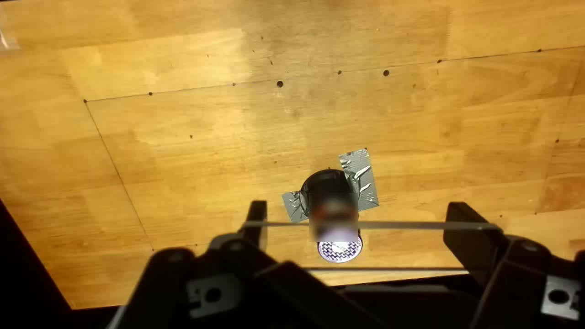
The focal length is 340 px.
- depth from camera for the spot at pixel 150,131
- 54.2 cm
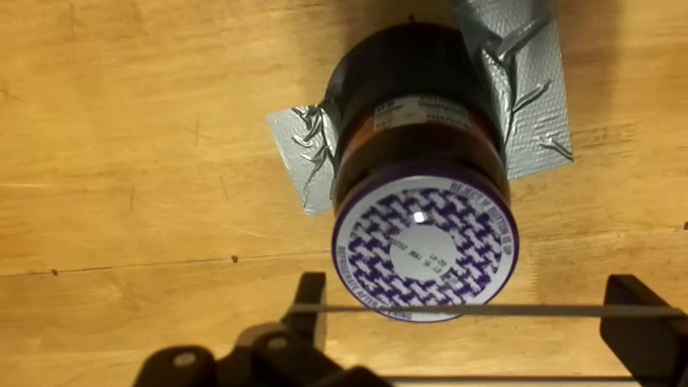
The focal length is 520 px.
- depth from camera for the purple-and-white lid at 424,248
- 18.2 cm
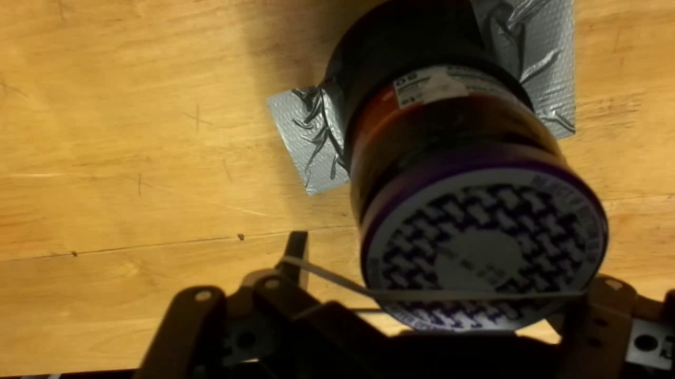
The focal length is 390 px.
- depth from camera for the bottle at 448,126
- 11.0 cm
